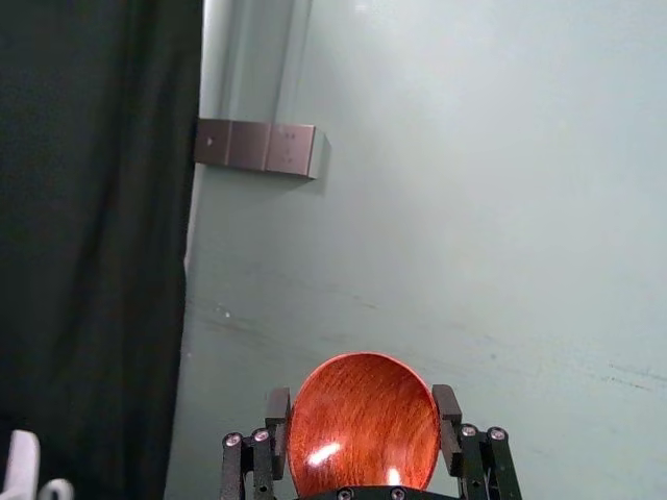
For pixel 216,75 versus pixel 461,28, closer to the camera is pixel 461,28.
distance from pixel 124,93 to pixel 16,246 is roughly 0.317 meters
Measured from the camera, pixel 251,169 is 0.754 meters away.
